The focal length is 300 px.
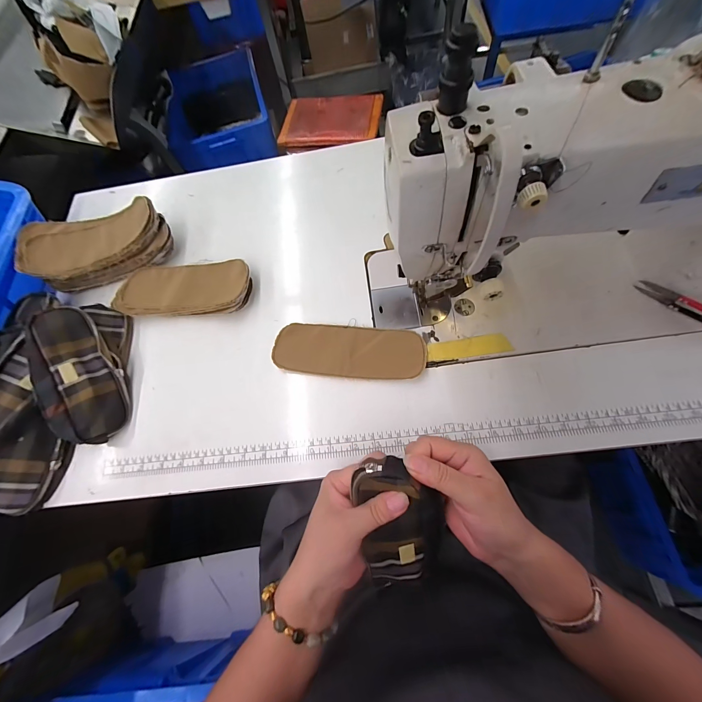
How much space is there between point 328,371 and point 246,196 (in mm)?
353

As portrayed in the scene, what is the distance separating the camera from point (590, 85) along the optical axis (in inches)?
7.55

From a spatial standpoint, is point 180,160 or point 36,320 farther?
point 180,160

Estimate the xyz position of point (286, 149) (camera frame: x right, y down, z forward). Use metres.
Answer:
(-0.216, -0.675, 1.013)

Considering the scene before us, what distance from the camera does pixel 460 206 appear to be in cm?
20.9

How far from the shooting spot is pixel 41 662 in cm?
54.8

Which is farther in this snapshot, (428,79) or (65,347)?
(428,79)

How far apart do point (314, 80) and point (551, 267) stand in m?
1.517

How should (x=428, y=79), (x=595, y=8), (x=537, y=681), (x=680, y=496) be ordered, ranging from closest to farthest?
1. (x=537, y=681)
2. (x=680, y=496)
3. (x=595, y=8)
4. (x=428, y=79)

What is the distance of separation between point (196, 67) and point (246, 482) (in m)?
1.546

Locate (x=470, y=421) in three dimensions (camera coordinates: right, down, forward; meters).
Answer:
(0.133, 0.079, 0.338)

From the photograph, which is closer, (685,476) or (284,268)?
(284,268)

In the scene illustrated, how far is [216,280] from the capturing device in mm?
431

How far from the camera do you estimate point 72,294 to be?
18.37 inches

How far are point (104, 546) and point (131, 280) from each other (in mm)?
684

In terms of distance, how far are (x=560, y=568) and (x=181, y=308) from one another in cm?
51.0

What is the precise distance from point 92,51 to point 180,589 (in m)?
1.225

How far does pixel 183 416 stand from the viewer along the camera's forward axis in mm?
381

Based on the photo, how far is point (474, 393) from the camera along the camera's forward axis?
35.0cm

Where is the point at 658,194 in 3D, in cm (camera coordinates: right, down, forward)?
(20.7, -10.5, 20.4)

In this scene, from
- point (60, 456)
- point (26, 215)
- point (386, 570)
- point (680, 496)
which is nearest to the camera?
point (386, 570)

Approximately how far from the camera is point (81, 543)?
68.3 centimetres

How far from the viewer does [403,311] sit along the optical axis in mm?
400
